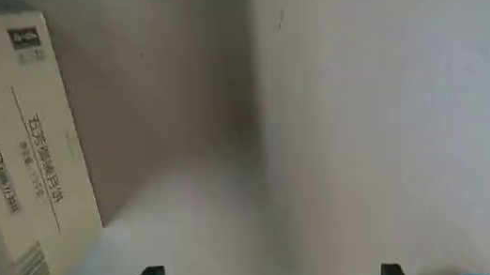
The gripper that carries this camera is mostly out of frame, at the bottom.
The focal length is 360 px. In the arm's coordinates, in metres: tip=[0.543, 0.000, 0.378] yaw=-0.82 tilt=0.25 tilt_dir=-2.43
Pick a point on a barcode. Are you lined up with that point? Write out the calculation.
Barcode: at (31, 268)
Going straight down, the gripper lands at: (293, 81)
Offset right in the image ≈ -0.306 m
Offset up in the image ≈ -0.185 m
Image right, in the arm's axes = (cos(yaw), sin(yaw)) = (cos(-0.82), sin(-0.82)) = (0.682, -0.731)
Image up, in the arm's axes = (-sin(yaw), cos(yaw)) = (0.731, 0.682)
Move = offset right × image right + offset up × image up = -0.306 × (0.682, -0.731) + (-0.185) × (0.731, 0.682) = (-0.344, 0.098) m
Target = tip + move = (0.543, 0.000) + (-0.344, 0.098) = (0.199, 0.098) m
Length of the move = √((-0.344)² + 0.098²) = 0.358 m
Lined up (within 0.02 m)? 0.358 ≥ 0.02, so no
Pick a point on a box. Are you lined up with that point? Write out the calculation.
Box: at (48, 222)
Going straight down, the gripper lands at: (293, 81)
Offset right in the image ≈ -0.310 m
Offset up in the image ≈ -0.154 m
Image right, in the arm's axes = (cos(yaw), sin(yaw)) = (cos(-0.82), sin(-0.82)) = (0.682, -0.731)
Image up, in the arm's axes = (-sin(yaw), cos(yaw)) = (0.731, 0.682)
Move = offset right × image right + offset up × image up = -0.310 × (0.682, -0.731) + (-0.154) × (0.731, 0.682) = (-0.324, 0.122) m
Target = tip + move = (0.543, 0.000) + (-0.324, 0.122) = (0.219, 0.122) m
Length of the move = √((-0.324)² + 0.122²) = 0.346 m
Lined up (within 0.02 m)? 0.346 ≥ 0.02, so no
